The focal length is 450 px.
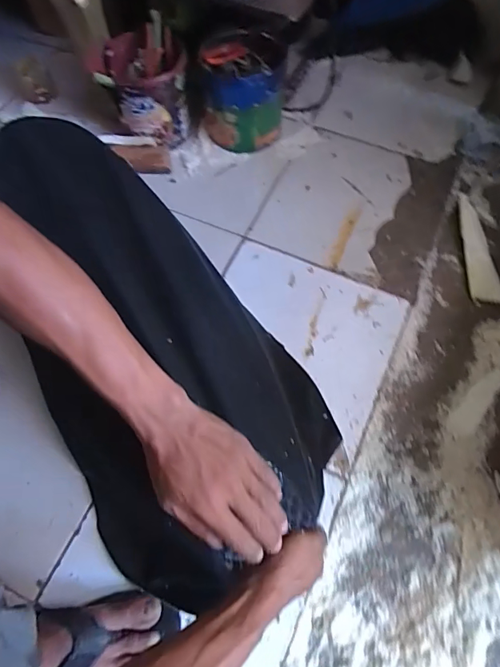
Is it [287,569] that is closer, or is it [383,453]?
[287,569]

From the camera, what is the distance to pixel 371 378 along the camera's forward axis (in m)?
0.665

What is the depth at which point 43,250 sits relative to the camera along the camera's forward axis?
14.01 inches

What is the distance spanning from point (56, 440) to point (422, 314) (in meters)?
0.573

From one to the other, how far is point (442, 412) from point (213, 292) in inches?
14.52

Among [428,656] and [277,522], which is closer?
[277,522]

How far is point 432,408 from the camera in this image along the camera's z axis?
659 mm

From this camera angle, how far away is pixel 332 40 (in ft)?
3.100

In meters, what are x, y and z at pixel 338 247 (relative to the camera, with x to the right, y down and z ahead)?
(0.147, -0.143, 0.748)

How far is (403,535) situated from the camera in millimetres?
592

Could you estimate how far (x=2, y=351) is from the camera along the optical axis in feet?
2.225

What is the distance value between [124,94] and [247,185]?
9.72 inches

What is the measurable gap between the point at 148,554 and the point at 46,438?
20.7 centimetres

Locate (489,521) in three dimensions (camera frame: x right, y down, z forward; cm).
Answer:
(29.8, 23.4, 57.6)

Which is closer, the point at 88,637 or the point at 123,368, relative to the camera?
the point at 123,368

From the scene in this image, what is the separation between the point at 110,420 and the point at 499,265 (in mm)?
656

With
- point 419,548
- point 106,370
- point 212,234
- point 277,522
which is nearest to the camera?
point 106,370

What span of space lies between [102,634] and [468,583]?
429mm

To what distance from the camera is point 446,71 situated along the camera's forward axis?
0.931 meters

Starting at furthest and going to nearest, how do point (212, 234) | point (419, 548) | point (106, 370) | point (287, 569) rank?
1. point (212, 234)
2. point (419, 548)
3. point (287, 569)
4. point (106, 370)

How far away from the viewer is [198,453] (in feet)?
1.328

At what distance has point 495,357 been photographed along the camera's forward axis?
0.684 m

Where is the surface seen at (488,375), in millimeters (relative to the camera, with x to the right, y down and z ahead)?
(350, 61, 672)
